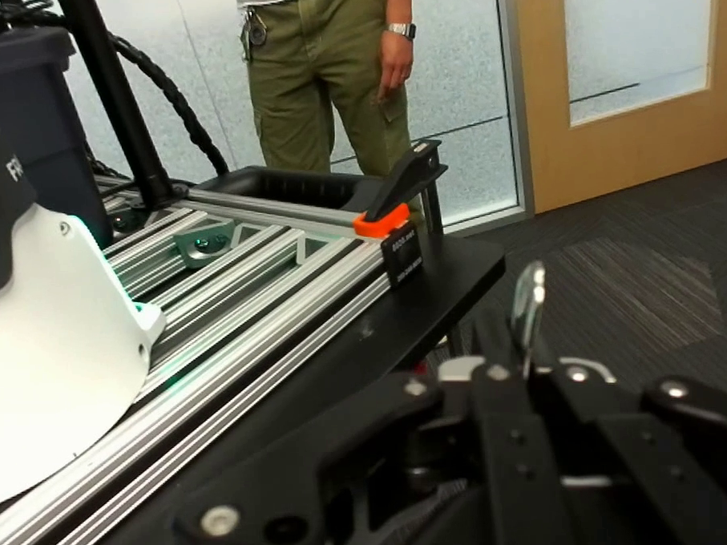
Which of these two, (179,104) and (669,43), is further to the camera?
(669,43)

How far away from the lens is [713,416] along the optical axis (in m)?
0.107

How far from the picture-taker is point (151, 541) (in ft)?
0.261

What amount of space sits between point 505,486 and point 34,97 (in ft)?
1.626

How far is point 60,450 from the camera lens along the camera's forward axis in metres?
0.279

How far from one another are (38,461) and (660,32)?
2398 millimetres

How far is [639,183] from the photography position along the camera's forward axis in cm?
233.6

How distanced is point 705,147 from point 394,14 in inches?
59.19

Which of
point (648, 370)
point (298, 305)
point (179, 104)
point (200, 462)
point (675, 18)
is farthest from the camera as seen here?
point (675, 18)

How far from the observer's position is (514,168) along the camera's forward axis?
2280 mm

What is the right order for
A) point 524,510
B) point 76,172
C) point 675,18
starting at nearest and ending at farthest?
point 524,510, point 76,172, point 675,18

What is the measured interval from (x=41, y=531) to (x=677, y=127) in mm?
2500

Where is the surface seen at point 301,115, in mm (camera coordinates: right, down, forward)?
(-172, -439, 1667)

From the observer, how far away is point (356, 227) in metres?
0.424

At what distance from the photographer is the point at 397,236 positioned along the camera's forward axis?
415mm

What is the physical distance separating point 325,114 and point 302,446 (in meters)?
1.690

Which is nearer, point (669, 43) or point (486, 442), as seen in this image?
point (486, 442)

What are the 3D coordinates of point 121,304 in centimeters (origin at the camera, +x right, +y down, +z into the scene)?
(-13.5, 1.8, 33.6)

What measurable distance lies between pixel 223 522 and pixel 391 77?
5.162 feet

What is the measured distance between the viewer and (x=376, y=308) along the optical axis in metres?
0.407

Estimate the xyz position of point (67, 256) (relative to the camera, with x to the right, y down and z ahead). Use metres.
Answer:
(-0.147, -0.008, 0.301)

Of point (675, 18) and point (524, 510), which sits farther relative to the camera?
point (675, 18)

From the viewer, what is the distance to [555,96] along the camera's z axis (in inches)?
83.39
